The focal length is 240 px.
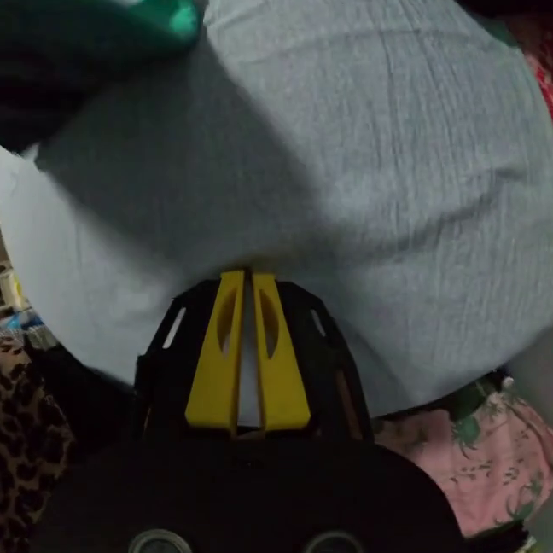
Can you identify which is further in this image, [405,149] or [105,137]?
[105,137]

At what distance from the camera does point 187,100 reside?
16.4 cm

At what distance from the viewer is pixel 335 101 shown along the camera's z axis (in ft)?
0.462

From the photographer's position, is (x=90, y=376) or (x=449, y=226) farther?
(x=90, y=376)

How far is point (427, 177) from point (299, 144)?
0.092 m

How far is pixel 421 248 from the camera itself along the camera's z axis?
149mm

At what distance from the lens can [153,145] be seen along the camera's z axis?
0.590 feet

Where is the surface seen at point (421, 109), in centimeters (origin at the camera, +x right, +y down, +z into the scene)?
(10.5, -11.7, 12.7)

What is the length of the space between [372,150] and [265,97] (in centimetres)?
8.8

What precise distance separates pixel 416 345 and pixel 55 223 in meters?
0.448

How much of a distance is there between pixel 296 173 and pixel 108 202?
198 millimetres

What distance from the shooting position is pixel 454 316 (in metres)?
0.150

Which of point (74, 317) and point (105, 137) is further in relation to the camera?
point (74, 317)

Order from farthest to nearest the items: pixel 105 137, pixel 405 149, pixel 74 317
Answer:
pixel 74 317 > pixel 105 137 > pixel 405 149

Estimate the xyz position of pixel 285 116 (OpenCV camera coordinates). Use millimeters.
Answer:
(9, -117, 152)

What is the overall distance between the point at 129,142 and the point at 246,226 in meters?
0.155

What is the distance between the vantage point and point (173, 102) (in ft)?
0.546

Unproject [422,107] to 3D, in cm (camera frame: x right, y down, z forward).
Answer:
(10.7, -11.8, 12.6)

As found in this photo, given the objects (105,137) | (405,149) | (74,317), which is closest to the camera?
(405,149)

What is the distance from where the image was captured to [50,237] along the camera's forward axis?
0.823ft

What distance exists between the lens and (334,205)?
158 mm

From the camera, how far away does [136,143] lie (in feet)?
0.601

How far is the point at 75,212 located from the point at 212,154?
0.681 ft
